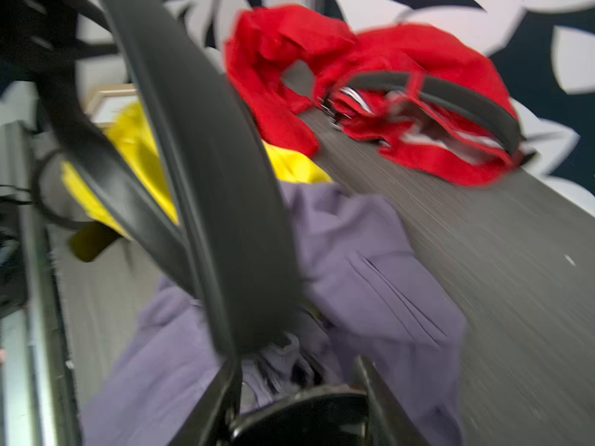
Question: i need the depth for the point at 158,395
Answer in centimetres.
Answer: Approx. 20.8 cm

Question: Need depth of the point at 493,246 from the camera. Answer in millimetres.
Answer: Approx. 354 mm

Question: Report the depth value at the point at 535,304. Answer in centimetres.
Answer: Approx. 30.8 cm

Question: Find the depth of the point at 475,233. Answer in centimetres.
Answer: Approx. 36.6 cm

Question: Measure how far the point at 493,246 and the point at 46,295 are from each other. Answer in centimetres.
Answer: Approx. 61.2 cm

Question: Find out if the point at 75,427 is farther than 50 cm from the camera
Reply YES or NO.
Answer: NO

